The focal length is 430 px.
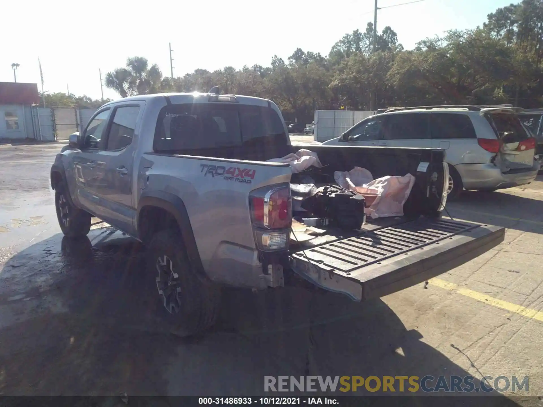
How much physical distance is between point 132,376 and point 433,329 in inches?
99.7

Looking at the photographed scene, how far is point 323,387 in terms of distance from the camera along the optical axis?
3.08m

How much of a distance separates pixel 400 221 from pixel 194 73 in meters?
60.8

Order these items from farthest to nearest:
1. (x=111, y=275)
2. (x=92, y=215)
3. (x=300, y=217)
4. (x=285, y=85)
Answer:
(x=285, y=85) → (x=92, y=215) → (x=111, y=275) → (x=300, y=217)

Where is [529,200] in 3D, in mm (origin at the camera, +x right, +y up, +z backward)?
(5351, 62, -8984)

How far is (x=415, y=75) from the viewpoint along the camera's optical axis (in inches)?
1056

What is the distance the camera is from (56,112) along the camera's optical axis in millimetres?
39188

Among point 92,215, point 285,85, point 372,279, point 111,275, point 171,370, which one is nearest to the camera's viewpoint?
point 372,279

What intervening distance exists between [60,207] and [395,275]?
569 centimetres

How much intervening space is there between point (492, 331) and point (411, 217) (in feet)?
3.88

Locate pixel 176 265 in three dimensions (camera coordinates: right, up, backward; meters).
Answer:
(-0.78, -0.51, -3.57)

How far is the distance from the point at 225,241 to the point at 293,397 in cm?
118

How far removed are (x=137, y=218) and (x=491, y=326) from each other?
3.36m

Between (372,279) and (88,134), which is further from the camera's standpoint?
(88,134)

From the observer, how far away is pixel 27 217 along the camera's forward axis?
324 inches

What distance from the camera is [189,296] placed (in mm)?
3479

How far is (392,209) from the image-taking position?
408cm

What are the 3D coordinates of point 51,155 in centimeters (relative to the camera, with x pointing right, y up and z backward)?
(-1133, 249, -2227)

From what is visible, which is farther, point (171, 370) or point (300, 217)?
point (300, 217)

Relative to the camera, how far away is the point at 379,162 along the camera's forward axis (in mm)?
4359

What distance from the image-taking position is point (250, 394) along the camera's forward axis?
9.79 ft

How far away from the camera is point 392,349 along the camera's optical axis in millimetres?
3508
